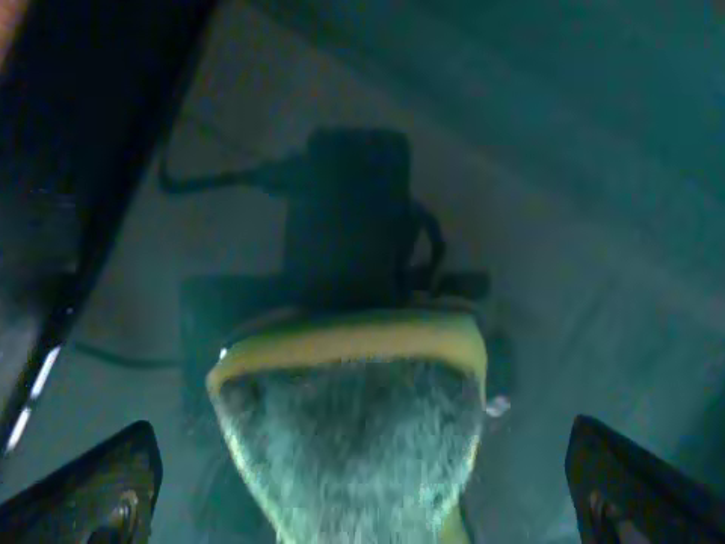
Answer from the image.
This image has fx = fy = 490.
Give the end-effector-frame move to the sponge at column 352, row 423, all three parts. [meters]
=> My fingers reach the sponge at column 352, row 423 once I move 0.002 m left, 0.002 m up and 0.004 m forward.
